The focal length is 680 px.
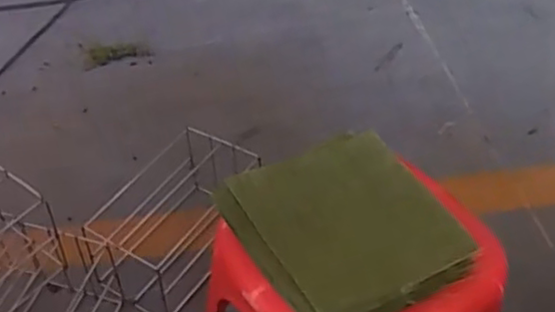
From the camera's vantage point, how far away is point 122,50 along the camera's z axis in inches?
56.38

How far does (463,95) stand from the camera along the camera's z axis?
133.5cm

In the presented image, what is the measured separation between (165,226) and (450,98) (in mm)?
598

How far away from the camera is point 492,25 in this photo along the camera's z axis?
152.4 centimetres

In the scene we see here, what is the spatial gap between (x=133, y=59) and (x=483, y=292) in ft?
3.16

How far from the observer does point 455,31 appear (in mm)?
1506

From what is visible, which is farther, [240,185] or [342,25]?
[342,25]

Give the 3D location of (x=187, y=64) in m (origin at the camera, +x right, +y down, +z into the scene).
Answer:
(-0.195, -0.197, 1.459)

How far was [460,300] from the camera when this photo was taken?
0.67 meters

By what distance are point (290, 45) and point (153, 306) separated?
0.71m

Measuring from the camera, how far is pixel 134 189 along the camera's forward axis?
109.6 centimetres

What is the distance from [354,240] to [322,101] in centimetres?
69.1

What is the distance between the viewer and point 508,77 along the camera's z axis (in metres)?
1.37

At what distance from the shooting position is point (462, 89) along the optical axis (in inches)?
53.08

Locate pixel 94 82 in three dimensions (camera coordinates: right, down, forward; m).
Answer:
(-0.378, -0.153, 1.384)

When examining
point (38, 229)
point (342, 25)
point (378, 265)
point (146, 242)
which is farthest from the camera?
point (342, 25)

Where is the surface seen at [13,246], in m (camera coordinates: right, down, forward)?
(-0.386, 0.133, 0.965)

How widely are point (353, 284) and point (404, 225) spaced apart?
89mm

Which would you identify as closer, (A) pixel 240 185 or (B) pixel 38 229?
(A) pixel 240 185

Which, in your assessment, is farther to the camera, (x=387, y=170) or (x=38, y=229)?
(x=38, y=229)

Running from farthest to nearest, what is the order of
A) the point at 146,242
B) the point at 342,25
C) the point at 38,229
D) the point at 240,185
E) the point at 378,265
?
the point at 342,25, the point at 146,242, the point at 38,229, the point at 240,185, the point at 378,265

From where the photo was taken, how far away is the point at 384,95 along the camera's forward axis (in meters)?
1.33

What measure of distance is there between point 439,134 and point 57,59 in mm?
804
